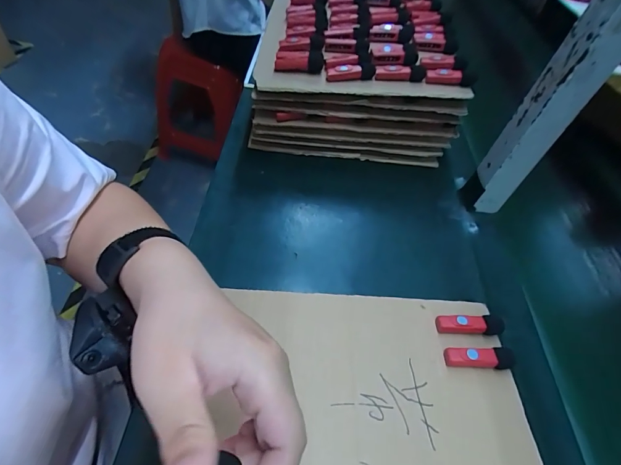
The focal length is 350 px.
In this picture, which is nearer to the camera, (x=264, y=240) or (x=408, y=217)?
(x=264, y=240)

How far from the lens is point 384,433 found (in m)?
0.289

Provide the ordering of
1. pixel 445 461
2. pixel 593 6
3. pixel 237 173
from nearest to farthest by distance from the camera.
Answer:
pixel 445 461 → pixel 593 6 → pixel 237 173

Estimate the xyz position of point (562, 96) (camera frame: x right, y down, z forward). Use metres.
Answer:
(0.253, -0.137, 0.351)

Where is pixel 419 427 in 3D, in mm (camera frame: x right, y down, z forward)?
(92, 165, 294)

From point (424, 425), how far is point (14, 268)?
32.1 centimetres

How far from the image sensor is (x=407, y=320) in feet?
1.166

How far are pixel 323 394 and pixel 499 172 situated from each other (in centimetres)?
33.6

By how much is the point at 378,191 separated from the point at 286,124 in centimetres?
16.8

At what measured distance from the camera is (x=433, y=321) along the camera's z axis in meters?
0.355

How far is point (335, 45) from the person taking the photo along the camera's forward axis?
50.1 centimetres

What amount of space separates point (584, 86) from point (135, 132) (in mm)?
1952

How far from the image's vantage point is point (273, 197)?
487mm

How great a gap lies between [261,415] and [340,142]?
16.92 inches

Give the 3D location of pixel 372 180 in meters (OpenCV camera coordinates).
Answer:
(0.095, -0.080, 0.535)

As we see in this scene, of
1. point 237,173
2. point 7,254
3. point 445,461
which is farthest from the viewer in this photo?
point 237,173

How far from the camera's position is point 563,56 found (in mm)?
341

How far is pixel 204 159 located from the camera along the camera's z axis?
145.0cm

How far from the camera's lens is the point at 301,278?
43.1cm

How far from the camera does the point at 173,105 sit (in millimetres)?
1399

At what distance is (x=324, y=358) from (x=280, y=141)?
0.331 meters

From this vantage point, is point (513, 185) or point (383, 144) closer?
point (513, 185)

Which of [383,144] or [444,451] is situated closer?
[444,451]
